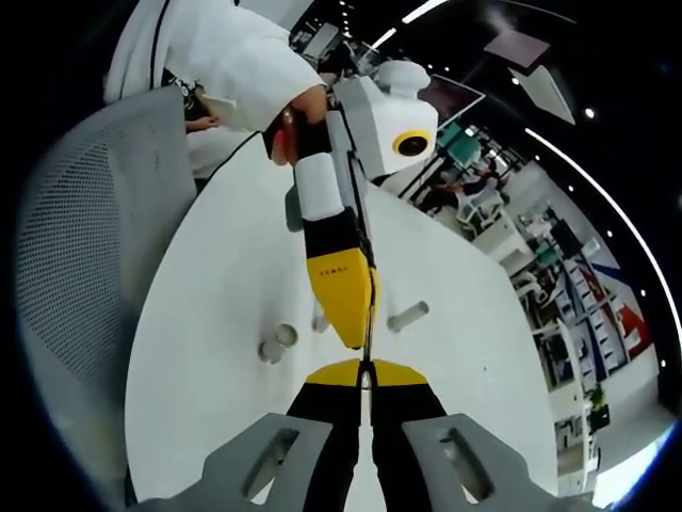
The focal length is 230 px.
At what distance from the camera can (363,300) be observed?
12.0cm

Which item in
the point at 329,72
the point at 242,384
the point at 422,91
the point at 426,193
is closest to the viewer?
the point at 242,384

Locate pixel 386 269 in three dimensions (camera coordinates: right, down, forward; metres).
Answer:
(0.054, 0.016, 0.397)

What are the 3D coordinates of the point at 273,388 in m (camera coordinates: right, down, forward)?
(-0.081, 0.127, 0.186)

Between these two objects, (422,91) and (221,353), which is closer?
(221,353)

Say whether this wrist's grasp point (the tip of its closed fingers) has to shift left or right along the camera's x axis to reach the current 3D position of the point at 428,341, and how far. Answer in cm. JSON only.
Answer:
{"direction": "right", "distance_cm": 11.9}

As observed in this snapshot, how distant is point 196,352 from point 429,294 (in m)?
0.402

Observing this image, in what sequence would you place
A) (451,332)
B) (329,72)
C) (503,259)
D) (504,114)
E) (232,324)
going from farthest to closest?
(503,259) > (329,72) > (504,114) > (451,332) > (232,324)

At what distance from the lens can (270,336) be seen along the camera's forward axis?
0.218 metres

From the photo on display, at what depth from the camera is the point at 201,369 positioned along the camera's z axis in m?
0.155

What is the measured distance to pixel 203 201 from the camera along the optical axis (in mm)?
258

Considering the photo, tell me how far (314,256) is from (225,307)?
15.5cm

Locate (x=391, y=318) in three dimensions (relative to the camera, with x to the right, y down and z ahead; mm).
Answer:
(55, 88, 334)

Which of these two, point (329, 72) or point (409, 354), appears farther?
point (329, 72)

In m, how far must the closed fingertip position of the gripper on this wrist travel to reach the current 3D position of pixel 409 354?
0.215

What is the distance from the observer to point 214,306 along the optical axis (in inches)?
7.84

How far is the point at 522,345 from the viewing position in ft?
1.973

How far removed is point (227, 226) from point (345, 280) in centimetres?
22.6

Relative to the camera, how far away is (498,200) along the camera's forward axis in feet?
8.866

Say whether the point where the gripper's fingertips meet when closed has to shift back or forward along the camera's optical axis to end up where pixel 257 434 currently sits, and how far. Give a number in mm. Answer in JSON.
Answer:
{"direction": "back", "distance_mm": 81}

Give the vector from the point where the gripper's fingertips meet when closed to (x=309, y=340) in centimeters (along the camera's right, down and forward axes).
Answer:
(-5.6, 3.0, 11.6)

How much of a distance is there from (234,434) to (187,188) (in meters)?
0.296

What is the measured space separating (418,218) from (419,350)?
406 mm

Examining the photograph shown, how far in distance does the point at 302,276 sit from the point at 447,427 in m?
0.260

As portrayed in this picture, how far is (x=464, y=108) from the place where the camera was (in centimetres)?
47.5

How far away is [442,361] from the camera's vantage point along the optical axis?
0.340m

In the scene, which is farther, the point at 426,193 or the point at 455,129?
the point at 426,193
